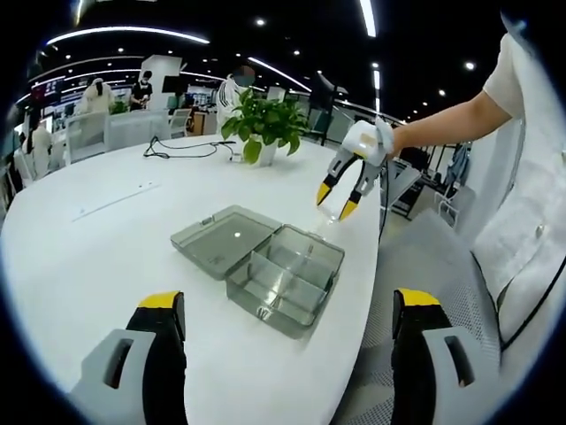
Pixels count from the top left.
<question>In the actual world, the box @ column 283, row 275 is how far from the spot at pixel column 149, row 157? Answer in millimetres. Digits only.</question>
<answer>739</answer>
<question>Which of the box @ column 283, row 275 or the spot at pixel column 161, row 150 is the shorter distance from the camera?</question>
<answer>box @ column 283, row 275</answer>
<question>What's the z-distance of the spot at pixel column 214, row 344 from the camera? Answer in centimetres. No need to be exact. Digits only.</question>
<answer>16</answer>
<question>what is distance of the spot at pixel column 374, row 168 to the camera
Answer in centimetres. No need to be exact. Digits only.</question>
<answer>31</answer>
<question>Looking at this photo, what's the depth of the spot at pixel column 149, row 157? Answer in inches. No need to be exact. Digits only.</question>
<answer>24</answer>
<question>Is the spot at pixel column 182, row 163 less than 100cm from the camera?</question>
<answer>yes</answer>
